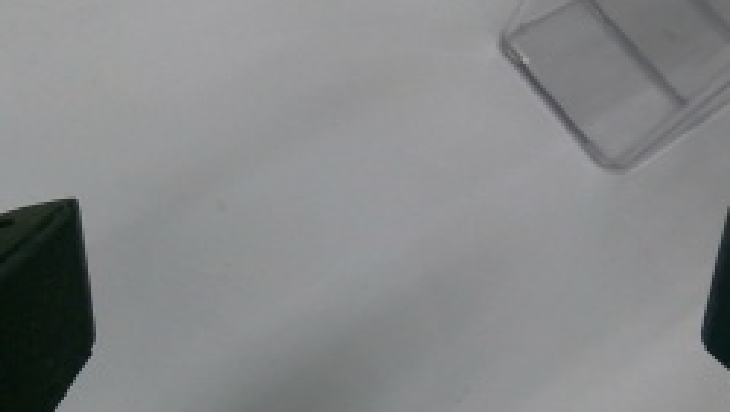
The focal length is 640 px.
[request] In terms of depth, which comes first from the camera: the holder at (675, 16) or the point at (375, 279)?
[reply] In the comparison between the holder at (675, 16) and the point at (375, 279), the closer to the camera is the point at (375, 279).
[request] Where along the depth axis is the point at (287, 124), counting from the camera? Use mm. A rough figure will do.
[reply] The point at (287, 124) has a depth from the camera of 185 millimeters.
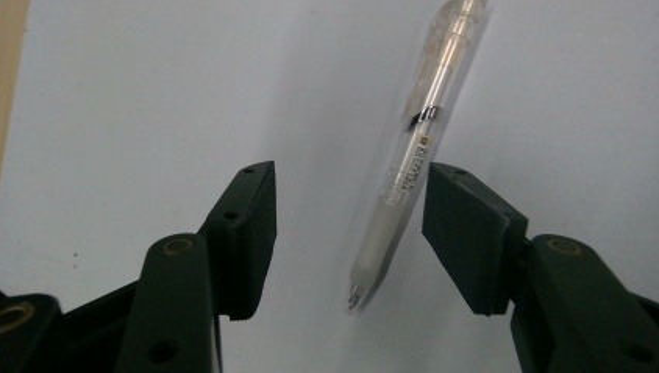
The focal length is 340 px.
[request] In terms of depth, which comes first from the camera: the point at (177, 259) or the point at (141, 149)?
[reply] In the comparison between the point at (177, 259) and the point at (141, 149), the closer to the camera is the point at (177, 259).
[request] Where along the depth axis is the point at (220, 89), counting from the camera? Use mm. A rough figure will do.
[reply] The point at (220, 89) has a depth from the camera of 187 millimeters.
